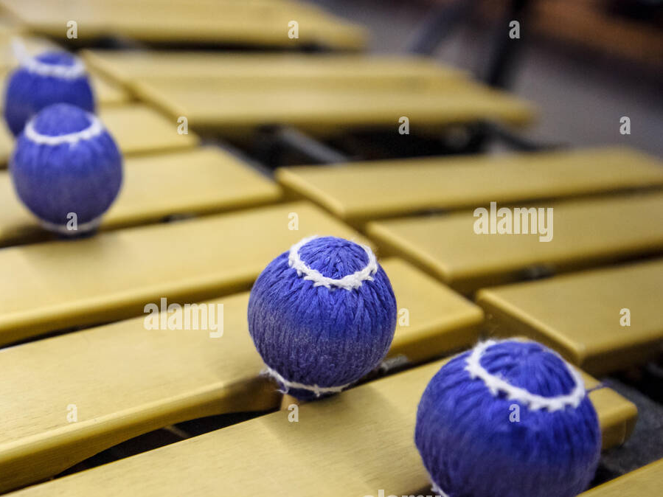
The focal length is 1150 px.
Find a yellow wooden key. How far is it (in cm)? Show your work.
Pixel: (330, 105)
Edge pixels: (134, 90), (531, 108)
Span in the image = √((531 - 134)² + (108 - 90)²) = 397 px
Real span ≈ 15.1 cm
Depth = focal length × real span / span in the image = 1150 × 15.1 / 397 = 43.7 cm
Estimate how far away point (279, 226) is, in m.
0.329
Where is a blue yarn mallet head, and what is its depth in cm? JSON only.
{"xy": [507, 433], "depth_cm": 20.4}
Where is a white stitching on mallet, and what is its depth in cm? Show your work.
Pixel: (522, 392)
Edge pixels: (467, 366), (580, 401)
Span in the image = √((580 - 467)² + (401 - 366)²) = 118 px
Real span ≈ 2.1 cm
Depth = focal length × real span / span in the image = 1150 × 2.1 / 118 = 20.5 cm
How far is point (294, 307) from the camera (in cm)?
23.2
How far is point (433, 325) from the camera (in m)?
0.284
